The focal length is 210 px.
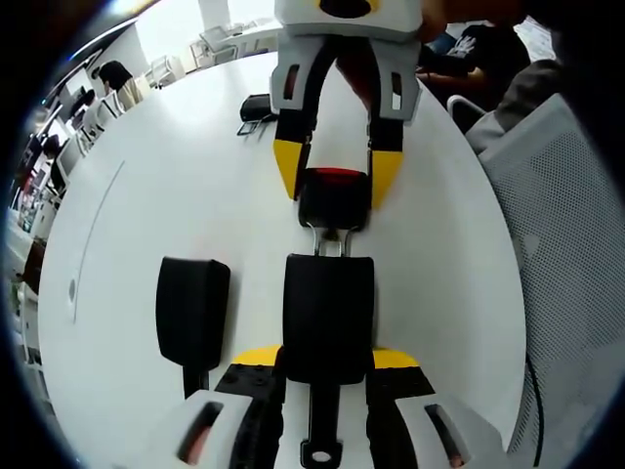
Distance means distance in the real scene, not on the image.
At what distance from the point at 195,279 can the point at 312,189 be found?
0.319 ft

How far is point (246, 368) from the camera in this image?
0.076 meters

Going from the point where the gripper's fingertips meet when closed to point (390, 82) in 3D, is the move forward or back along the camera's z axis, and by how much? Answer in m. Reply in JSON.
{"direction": "back", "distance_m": 0.020}

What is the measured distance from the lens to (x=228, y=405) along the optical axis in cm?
4.9

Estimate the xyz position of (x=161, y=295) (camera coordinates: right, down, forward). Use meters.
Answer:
(-0.102, 0.029, 0.101)

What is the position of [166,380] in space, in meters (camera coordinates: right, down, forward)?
(-0.124, 0.105, 0.104)

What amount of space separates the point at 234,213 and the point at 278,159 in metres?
0.058

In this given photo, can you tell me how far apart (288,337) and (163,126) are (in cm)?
38.9

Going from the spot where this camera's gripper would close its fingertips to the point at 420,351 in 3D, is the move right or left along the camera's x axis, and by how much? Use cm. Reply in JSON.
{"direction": "right", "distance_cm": 6.4}

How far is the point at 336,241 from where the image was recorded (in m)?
0.148

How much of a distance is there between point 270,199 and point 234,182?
0.146ft

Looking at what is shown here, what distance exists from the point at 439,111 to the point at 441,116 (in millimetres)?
17

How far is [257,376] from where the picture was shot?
0.071 metres

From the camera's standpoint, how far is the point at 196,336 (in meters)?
0.100

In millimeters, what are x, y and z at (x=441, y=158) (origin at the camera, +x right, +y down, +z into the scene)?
(133, -101, 187)

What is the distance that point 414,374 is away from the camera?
0.072m

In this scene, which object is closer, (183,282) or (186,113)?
(183,282)

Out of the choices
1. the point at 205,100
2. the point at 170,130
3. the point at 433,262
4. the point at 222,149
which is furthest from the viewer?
the point at 205,100

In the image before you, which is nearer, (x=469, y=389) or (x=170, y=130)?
(x=469, y=389)

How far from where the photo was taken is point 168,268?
0.348 feet

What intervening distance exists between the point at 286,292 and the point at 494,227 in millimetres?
206

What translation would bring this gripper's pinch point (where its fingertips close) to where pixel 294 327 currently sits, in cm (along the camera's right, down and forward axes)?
(-1.8, -1.7, -1.2)

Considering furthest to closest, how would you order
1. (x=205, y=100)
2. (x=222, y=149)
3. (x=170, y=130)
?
(x=205, y=100), (x=170, y=130), (x=222, y=149)

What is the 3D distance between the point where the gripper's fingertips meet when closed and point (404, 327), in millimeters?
54

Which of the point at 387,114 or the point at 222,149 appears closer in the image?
the point at 387,114

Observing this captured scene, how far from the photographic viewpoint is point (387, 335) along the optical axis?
0.124 metres

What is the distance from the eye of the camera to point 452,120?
0.226 meters
